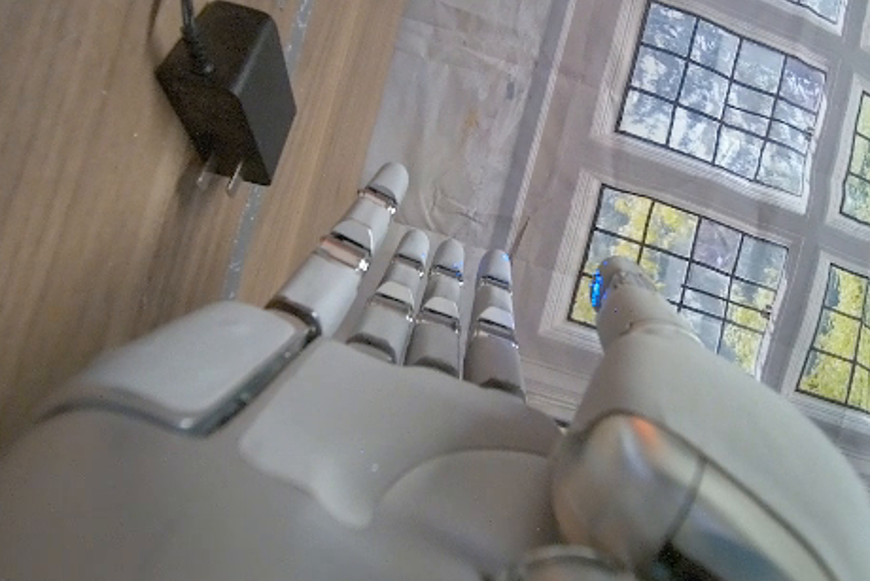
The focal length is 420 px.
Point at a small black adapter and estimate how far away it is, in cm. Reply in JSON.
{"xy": [226, 84], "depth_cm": 15.5}
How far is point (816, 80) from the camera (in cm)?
56.9
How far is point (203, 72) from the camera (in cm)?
15.4
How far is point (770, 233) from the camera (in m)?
0.555
